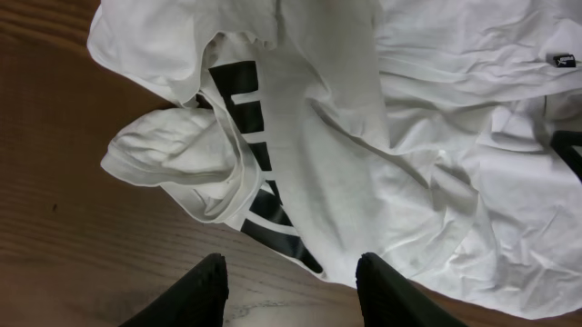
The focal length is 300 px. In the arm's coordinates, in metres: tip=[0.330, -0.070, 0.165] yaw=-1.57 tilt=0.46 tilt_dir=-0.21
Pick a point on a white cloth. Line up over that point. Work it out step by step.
White cloth: pixel (421, 177)
Where the gripper would land: (272, 201)
Gap right in the image: about 0.136 m
Gap up in the image: about 0.021 m
Image right, in the arm's axes = (cos(yaw), sin(yaw)) = (cos(-1.57), sin(-1.57)) = (0.001, -1.000)
Image up, in the arm's axes = (-sin(yaw), cos(yaw)) = (1.000, 0.001)
Move = gap right * image right + gap up * image up = 0.136 * (0.001, -1.000) + 0.021 * (1.000, 0.001) = (0.021, -0.136) m
New position = tip + move = (0.330, -0.070) + (0.021, -0.136) = (0.351, -0.206) m
Length of the move = sqrt(0.021^2 + (-0.136)^2) = 0.138 m
Lined up already (within 0.02 m)? 0.138 >= 0.02, so no
